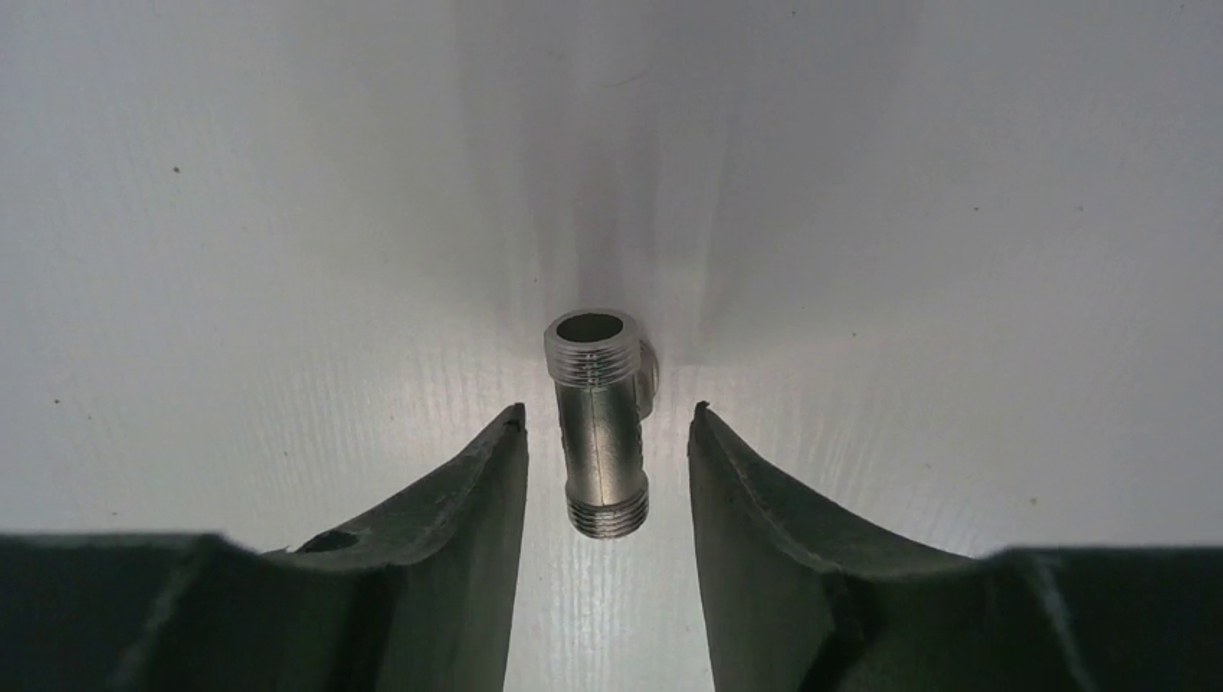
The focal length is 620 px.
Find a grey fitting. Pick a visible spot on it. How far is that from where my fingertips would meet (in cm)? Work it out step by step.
Where the fingertips would meet: at (610, 417), depth ≈ 14.9 cm
Grey fitting: at (596, 349), depth ≈ 12.4 cm
Forward = object depth - fingertip depth = 12.4 - 14.9 = -2.5 cm
Right of the fingertips ≈ -0.2 cm
Down from the fingertips ≈ -1.6 cm
Total distance = √(forward² + right² + down²) = √((-2.5)² + (-0.2)² + (-1.6)²) = 3.0 cm
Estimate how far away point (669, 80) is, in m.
0.129
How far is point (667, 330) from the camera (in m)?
0.157
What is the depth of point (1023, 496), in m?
0.177
